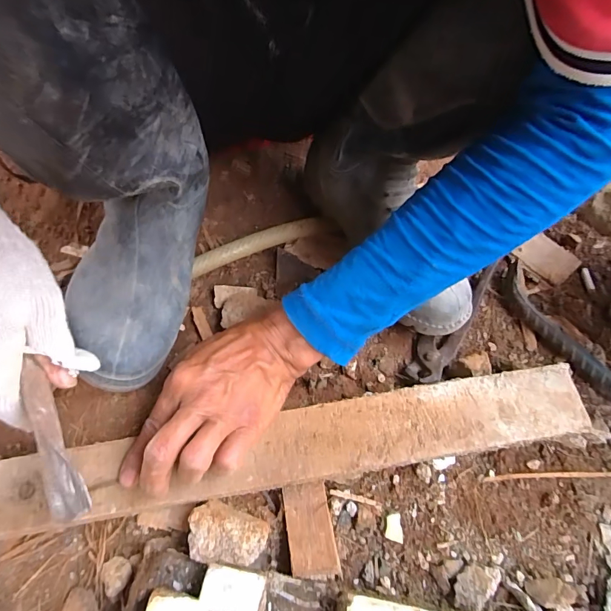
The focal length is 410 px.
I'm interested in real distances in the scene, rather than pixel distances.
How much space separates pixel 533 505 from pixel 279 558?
0.218m

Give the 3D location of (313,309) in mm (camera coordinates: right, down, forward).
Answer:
(5, 4, 302)

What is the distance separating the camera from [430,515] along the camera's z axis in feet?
1.100

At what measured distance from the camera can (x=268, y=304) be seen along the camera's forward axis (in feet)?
1.274

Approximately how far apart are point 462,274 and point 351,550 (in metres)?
0.231

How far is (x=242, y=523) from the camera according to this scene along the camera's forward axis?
0.955ft

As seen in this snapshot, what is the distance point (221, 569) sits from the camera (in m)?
0.260

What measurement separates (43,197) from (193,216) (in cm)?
22.2

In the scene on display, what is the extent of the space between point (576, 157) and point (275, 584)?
1.071 ft

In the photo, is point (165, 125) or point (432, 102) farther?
point (432, 102)

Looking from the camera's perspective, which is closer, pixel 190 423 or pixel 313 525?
pixel 190 423

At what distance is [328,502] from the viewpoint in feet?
1.058

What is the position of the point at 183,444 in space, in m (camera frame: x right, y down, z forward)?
(-0.082, 0.094, 0.260)

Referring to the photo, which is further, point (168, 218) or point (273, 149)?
point (273, 149)

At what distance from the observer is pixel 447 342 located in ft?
1.340

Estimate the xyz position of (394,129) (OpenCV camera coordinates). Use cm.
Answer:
(7.0, -14.1, 34.6)

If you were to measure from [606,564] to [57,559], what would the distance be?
0.429 m

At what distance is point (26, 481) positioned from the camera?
0.929ft

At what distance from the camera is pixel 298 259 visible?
44.2 centimetres

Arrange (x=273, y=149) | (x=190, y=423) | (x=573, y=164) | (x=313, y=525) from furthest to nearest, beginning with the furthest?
1. (x=273, y=149)
2. (x=313, y=525)
3. (x=190, y=423)
4. (x=573, y=164)

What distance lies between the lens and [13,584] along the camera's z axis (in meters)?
0.278

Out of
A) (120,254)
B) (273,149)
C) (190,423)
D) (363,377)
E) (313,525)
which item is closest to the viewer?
(190,423)

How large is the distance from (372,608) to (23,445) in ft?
1.019
